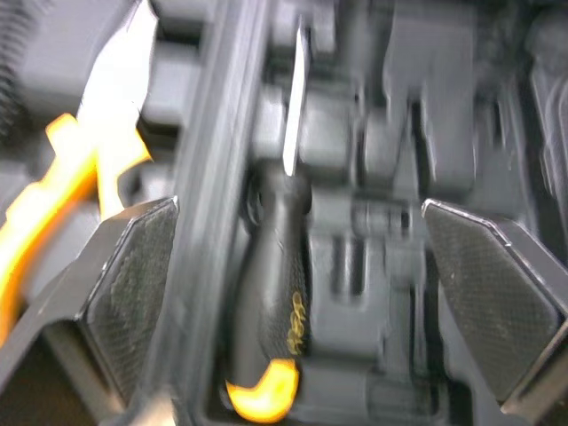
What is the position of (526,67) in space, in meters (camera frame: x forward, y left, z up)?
(0.168, -0.118, 0.069)

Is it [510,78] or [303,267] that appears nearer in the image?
[303,267]

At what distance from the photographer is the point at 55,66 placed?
14.1 cm

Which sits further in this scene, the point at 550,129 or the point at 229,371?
the point at 550,129

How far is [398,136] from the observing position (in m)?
0.15

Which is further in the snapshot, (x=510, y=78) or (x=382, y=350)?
(x=510, y=78)

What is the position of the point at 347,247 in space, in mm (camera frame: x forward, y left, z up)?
(137, -25, -14)

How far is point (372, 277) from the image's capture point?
0.13 m

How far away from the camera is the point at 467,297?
0.08 metres

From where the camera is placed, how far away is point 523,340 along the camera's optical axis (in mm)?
64

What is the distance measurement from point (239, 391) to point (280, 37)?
5.69 inches

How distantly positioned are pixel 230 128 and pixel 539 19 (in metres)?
0.17

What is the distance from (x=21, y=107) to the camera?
0.14 m

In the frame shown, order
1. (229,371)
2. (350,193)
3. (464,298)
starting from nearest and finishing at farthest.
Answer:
(464,298) < (229,371) < (350,193)

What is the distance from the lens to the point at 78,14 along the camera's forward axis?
149 mm

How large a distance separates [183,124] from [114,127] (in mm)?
26

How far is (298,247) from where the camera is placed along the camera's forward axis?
13.0cm

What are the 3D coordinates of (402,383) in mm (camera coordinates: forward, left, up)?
(124, -43, -63)

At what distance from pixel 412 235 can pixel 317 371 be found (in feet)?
0.21

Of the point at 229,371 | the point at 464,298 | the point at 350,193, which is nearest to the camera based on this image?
the point at 464,298

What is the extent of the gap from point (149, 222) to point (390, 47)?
0.471 ft

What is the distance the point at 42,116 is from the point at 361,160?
5.27 inches

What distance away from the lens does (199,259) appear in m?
0.12
